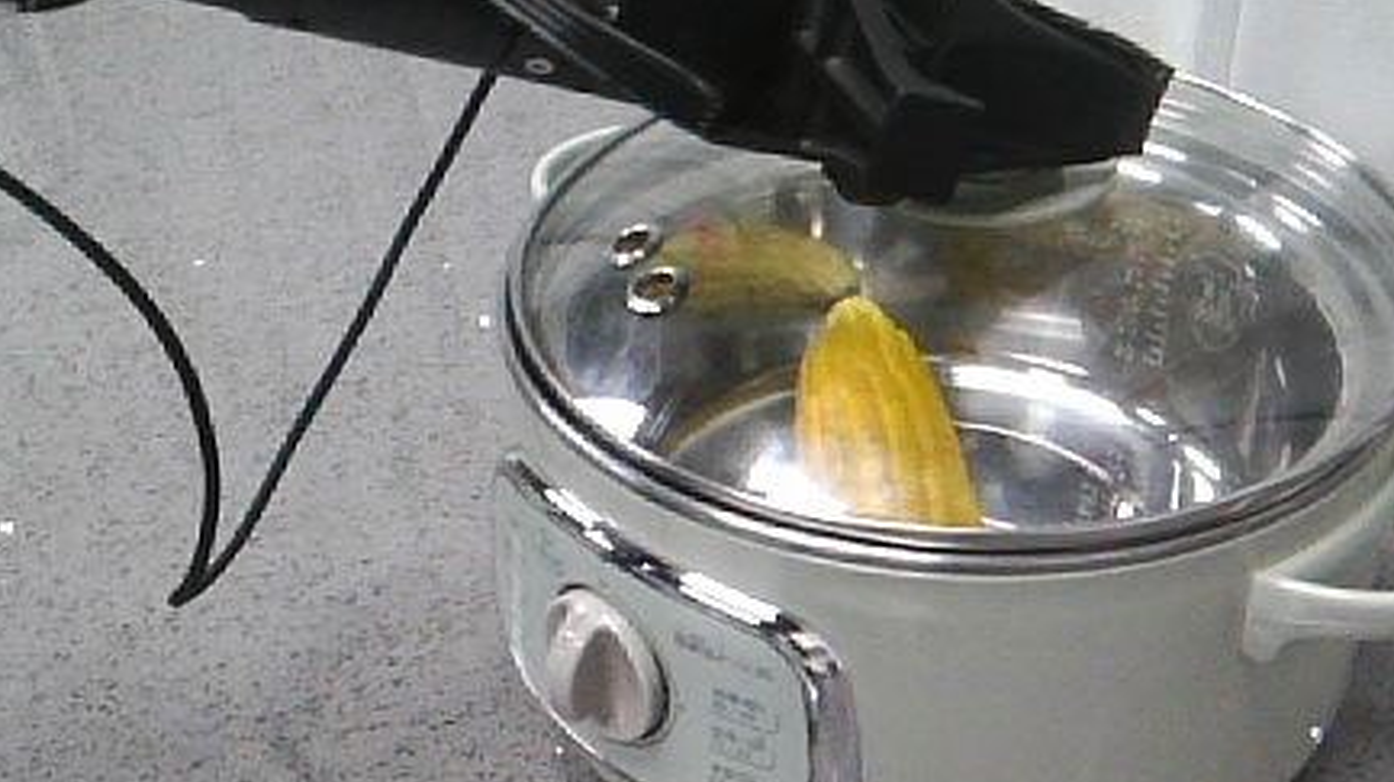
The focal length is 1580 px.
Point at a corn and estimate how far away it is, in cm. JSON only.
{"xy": [877, 432], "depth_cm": 44.0}
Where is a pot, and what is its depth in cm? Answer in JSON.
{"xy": [1025, 706], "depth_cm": 35.5}
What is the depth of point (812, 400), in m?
0.466
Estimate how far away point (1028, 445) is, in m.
0.503
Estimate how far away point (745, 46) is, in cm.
33.7
